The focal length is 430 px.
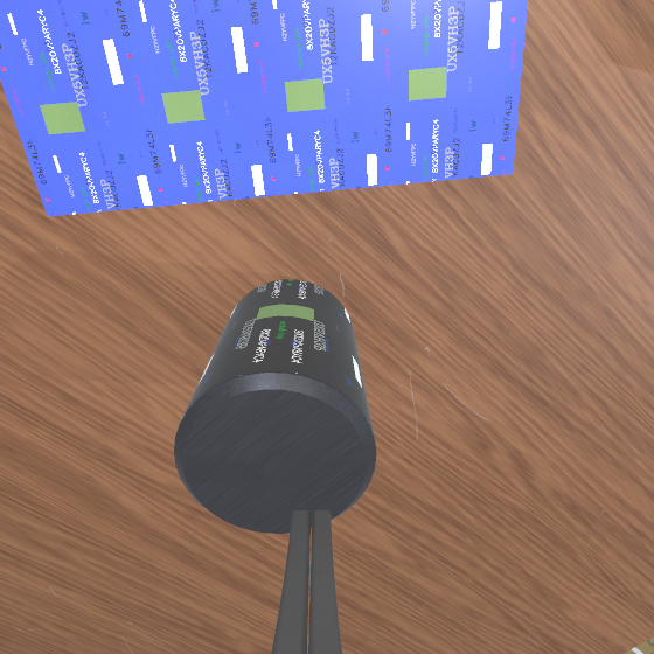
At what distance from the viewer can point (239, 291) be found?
9.57 inches

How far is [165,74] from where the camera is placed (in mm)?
188

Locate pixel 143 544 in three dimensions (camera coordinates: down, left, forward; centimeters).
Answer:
(16.3, 13.8, 32.2)

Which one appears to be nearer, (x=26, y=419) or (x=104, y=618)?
(x=26, y=419)

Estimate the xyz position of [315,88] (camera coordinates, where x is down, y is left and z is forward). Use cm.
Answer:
(-10.6, 0.5, 19.1)

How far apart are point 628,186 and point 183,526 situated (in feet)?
1.161

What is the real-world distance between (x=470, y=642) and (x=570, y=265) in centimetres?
34.3

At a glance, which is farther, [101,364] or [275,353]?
[101,364]

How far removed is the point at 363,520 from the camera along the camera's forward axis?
31.7 cm

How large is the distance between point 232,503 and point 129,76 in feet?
0.606

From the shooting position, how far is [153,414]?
0.275 metres

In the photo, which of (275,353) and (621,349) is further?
(621,349)

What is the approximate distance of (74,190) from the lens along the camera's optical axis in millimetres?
206

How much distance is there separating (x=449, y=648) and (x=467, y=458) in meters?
0.215

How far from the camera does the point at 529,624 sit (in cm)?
37.2

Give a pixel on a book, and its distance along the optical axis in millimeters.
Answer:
(257, 96), 192 millimeters

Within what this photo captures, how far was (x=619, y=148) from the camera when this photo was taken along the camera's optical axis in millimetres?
217

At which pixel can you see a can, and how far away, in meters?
(279, 412), 0.145 meters

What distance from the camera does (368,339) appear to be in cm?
25.7
